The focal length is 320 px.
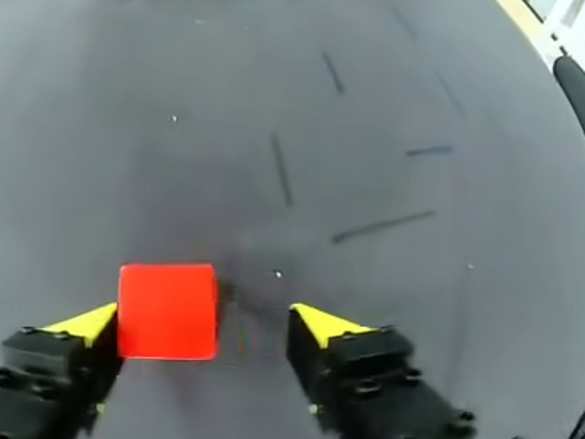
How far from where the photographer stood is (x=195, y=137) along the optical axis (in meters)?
0.14

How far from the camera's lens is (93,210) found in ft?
0.40

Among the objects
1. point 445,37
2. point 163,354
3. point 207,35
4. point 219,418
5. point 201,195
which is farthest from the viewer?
point 445,37

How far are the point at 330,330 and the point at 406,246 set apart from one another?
7.0 centimetres

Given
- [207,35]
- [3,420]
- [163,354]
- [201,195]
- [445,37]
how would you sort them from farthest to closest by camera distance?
[445,37] → [207,35] → [201,195] → [163,354] → [3,420]

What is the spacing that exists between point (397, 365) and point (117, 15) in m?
0.24

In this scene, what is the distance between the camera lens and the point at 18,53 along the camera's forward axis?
0.14 metres

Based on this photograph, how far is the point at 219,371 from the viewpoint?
11.3cm

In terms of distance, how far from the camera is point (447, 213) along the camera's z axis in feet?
0.50

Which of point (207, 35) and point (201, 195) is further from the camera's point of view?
point (207, 35)

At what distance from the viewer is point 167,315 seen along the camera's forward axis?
0.09m

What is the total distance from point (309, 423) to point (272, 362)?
32 mm

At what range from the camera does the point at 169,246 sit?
4.87 inches

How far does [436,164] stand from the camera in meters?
0.16

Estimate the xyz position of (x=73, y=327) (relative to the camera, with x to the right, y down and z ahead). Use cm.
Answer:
(-6.2, 3.4, 7.4)

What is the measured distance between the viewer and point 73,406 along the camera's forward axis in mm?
54

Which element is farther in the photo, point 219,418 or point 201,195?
point 201,195

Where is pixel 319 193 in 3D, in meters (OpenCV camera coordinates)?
(0.012, -0.011, 0.143)

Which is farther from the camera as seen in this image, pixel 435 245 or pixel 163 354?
pixel 435 245

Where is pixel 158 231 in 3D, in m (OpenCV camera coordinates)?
(-0.055, 0.006, 0.125)

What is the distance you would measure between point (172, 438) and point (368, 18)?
0.873 feet

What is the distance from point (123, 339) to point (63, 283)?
5.4 cm

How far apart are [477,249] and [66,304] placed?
0.20 m
